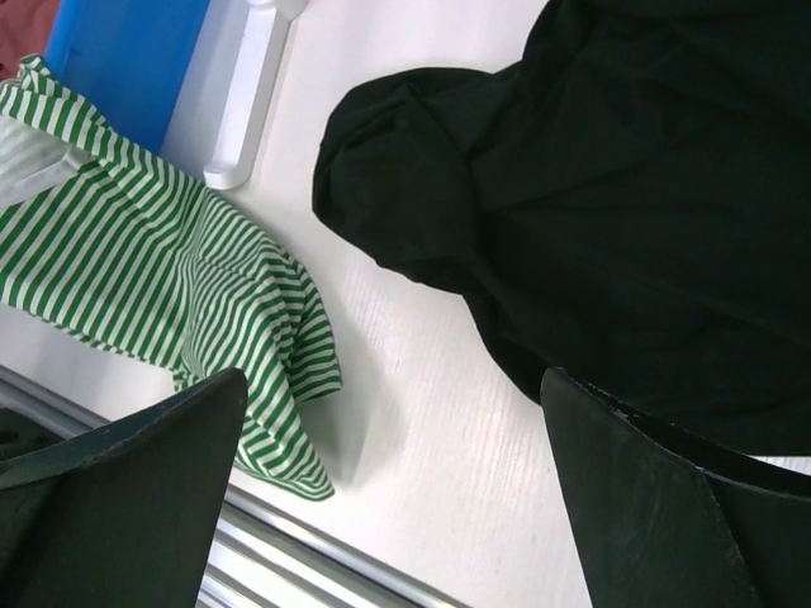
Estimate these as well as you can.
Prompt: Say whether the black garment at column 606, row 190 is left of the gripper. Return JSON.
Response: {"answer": false}

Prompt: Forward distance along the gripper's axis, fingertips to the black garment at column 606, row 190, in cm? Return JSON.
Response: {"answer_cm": 15.6}

